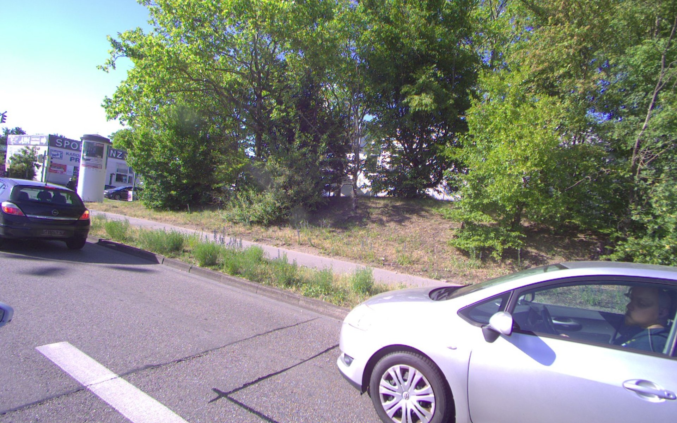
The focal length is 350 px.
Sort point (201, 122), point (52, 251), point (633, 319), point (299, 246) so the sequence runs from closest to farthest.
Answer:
point (633, 319) → point (52, 251) → point (299, 246) → point (201, 122)

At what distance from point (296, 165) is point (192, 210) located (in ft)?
20.0

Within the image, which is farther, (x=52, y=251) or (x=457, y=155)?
(x=457, y=155)

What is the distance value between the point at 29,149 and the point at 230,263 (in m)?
50.6

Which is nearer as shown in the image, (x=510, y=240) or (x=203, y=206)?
(x=510, y=240)

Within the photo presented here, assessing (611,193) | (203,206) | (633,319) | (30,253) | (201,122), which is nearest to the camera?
(633,319)

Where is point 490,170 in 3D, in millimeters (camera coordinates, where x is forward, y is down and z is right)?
(9709, -1347, 4189)

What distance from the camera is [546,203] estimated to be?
9182 mm

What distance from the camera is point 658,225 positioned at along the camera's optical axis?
7.35 metres

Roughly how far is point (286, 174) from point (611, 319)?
12108mm

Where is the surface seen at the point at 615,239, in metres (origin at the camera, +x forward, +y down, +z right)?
(8.52, 0.43, 6.75)

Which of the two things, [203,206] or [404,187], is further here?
[203,206]

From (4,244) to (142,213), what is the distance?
10347 mm

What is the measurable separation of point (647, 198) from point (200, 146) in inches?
689

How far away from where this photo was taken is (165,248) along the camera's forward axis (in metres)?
8.51

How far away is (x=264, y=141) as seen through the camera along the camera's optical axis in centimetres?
1689

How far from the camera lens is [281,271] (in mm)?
7311

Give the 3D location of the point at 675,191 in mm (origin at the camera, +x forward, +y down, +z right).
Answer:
(7283, -592, 7012)

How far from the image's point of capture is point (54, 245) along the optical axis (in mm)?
8610

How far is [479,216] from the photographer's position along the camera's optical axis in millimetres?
9909

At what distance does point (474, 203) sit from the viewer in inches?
408

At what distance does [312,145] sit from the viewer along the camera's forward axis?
16.3 meters

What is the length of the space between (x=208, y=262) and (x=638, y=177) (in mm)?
10132
